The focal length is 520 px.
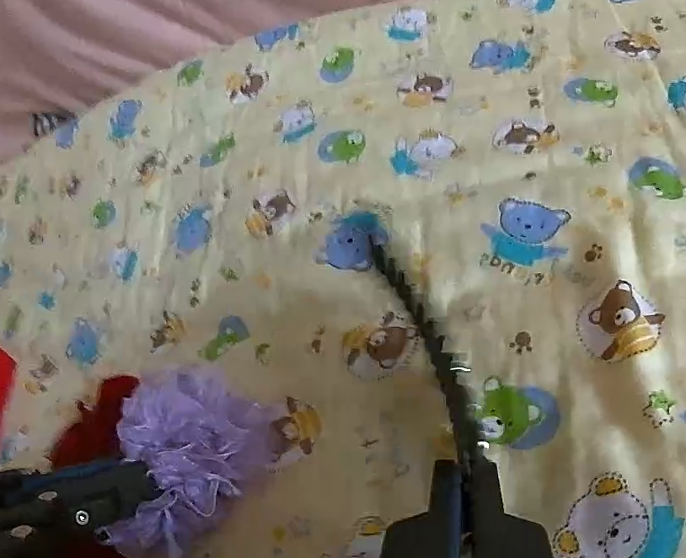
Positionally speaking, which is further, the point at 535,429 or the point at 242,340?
the point at 242,340

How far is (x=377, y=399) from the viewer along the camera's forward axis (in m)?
0.180

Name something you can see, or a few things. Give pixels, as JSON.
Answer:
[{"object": "black toothed headband", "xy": [447, 369]}]

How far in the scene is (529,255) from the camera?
0.607ft

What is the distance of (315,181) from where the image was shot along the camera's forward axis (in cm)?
26.4

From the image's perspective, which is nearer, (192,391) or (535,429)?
(535,429)

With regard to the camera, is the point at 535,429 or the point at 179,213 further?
the point at 179,213

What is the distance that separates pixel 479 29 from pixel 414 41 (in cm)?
4.1

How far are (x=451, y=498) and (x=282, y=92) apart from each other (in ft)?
0.919

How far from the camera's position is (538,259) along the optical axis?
182 mm

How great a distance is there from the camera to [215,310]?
0.254 metres

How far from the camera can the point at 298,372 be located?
0.675 ft

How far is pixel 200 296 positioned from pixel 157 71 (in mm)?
225

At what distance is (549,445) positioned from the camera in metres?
0.138

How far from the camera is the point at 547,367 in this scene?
154mm

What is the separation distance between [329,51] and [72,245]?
22.6 cm

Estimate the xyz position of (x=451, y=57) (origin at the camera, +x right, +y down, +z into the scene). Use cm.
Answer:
(5.7, -13.0, 27.8)

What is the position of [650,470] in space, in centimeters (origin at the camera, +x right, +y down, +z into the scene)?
(8.3, 5.2, 11.6)
